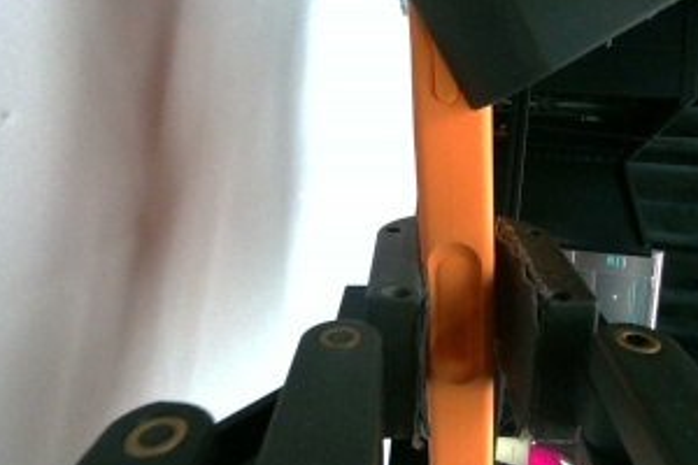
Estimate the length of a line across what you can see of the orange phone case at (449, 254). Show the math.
True span ≈ 1.1 cm
Edges: (421, 255), (491, 253)
Apparent span = √((491 − 421)² + (255 − 253)²) = 70 px
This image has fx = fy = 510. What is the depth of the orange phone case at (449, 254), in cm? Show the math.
Depth = focal length × true span ÷ apparent span = 510 × 1.1 ÷ 70 = 8.0 cm
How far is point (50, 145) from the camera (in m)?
0.098
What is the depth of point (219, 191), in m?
0.156
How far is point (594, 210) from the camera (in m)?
1.464
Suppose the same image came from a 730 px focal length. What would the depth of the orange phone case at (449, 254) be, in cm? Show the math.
Depth = focal length × true span ÷ apparent span = 730 × 1.1 ÷ 70 = 11.5 cm
